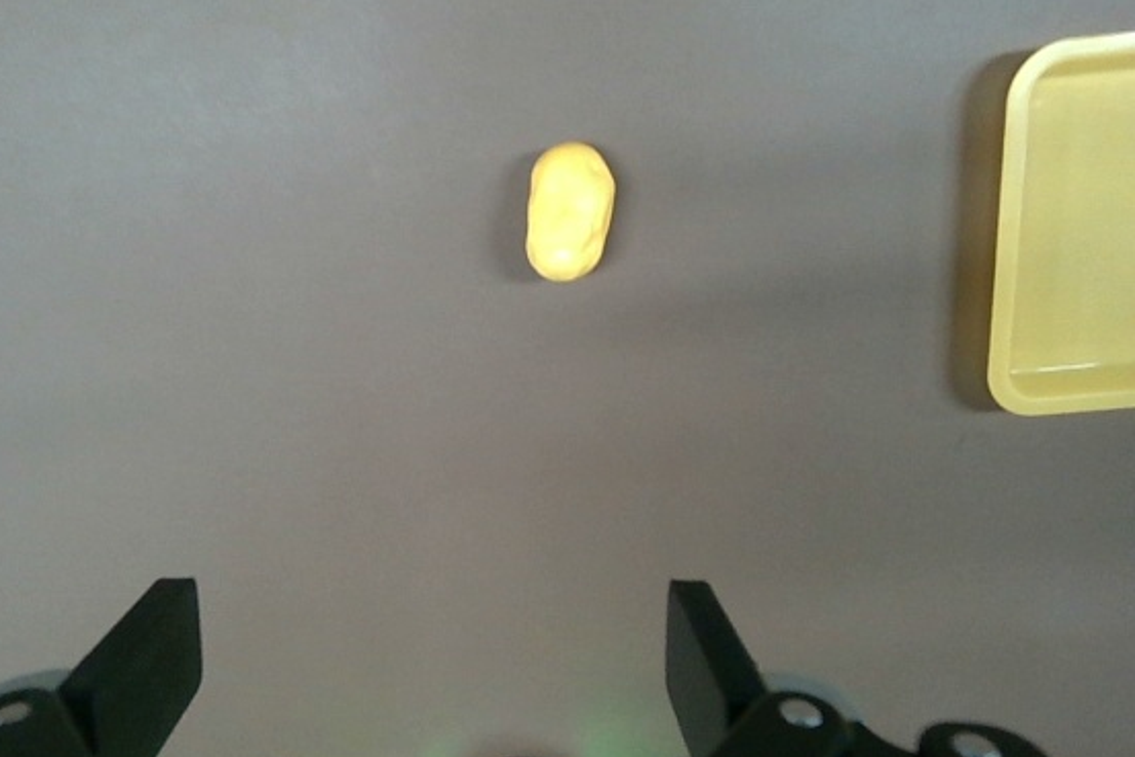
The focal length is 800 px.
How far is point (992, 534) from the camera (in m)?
0.62
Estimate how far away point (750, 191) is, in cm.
56.5
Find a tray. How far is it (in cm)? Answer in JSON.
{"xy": [1064, 224], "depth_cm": 55.7}
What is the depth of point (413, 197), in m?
0.57
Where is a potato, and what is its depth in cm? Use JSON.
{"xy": [569, 210], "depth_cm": 51.8}
